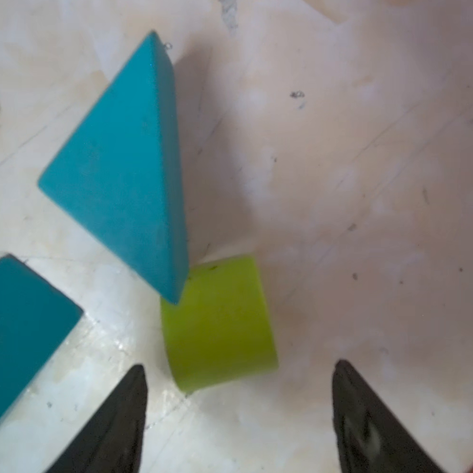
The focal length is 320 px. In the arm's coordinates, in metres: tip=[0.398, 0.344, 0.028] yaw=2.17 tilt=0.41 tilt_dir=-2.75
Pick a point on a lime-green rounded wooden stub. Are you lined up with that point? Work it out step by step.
Lime-green rounded wooden stub: pixel (220, 320)
Going straight down, the gripper lands at: (236, 389)
Gap right in the image ≈ -0.005 m
Gap up in the image ≈ 0.021 m
Image right, in the arm's axes = (cos(yaw), sin(yaw)) = (cos(2.17), sin(2.17)) = (-0.564, 0.826)
Image up, in the arm's axes = (-sin(yaw), cos(yaw)) = (-0.826, -0.564)
Move = gap right × image right + gap up × image up = -0.005 × (-0.564, 0.826) + 0.021 × (-0.826, -0.564) = (-0.015, -0.016) m
Goal = tip + move = (0.398, 0.344) + (-0.015, -0.016) = (0.383, 0.328) m
Distance to move = √((-0.015)² + (-0.016)²) = 0.022 m
Lined up (within 0.02 m)? 0.022 ≥ 0.02, so no
